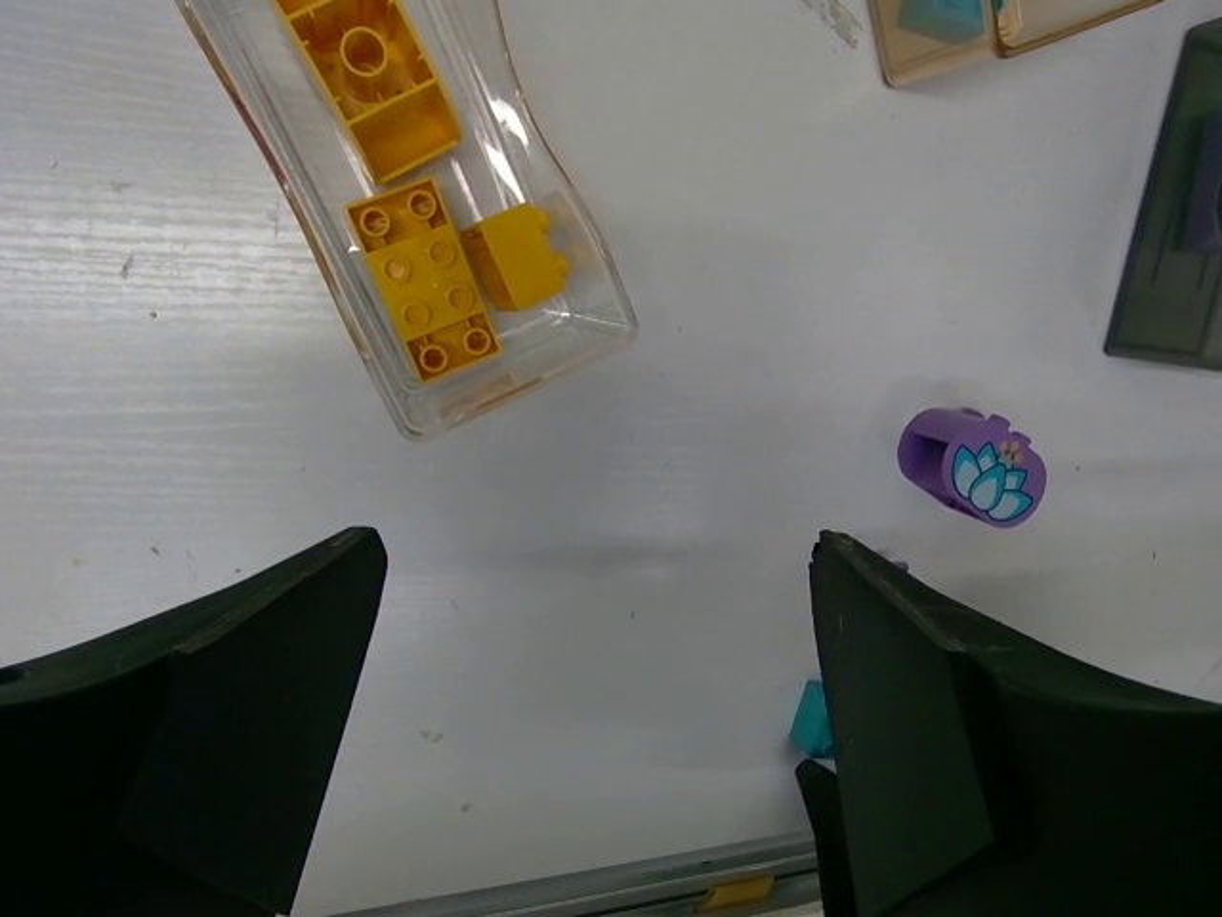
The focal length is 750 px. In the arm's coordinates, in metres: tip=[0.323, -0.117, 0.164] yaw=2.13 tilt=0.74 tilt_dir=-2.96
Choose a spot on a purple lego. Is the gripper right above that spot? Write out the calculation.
Purple lego: pixel (978, 467)
Spot straight below the gripper: (475, 430)
Offset right in the picture: about 0.214 m
Offset up in the picture: about -0.020 m
Picture right, in the arm's axes = (cos(yaw), sin(yaw)) = (cos(2.13), sin(2.13)) = (-0.531, 0.848)
Picture up, in the arm's axes = (-sin(yaw), cos(yaw)) = (-0.848, -0.531)
Move = offset right * picture right + offset up * picture up = 0.214 * (-0.531, 0.848) + (-0.020) * (-0.848, -0.531) = (-0.097, 0.192) m
Goal = tip + move = (0.323, -0.117) + (-0.097, 0.192) = (0.226, 0.075) m
Length of the move = sqrt((-0.097)^2 + 0.192^2) = 0.215 m
Lined up (within 0.02 m)? 0.215 >= 0.02, so no
